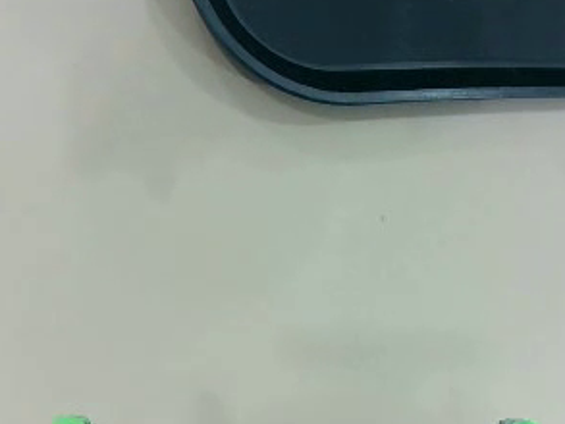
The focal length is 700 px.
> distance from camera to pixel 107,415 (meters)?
0.252 meters
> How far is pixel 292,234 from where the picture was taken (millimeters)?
272 millimeters
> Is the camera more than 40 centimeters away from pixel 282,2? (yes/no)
No
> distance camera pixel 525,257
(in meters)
0.307 meters
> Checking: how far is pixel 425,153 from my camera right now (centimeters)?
28.9 centimeters
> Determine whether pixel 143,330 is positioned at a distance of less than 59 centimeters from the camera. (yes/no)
Yes
